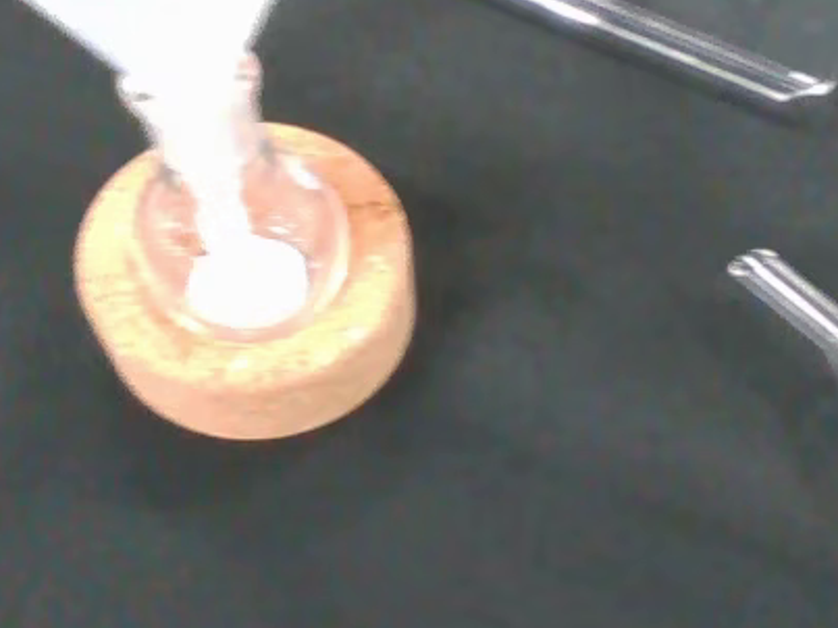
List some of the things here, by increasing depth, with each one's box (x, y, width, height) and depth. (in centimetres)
1. round cork stand: [75, 125, 341, 316]; 30.2 cm
2. clear glass flask: [119, 56, 230, 285]; 30.2 cm

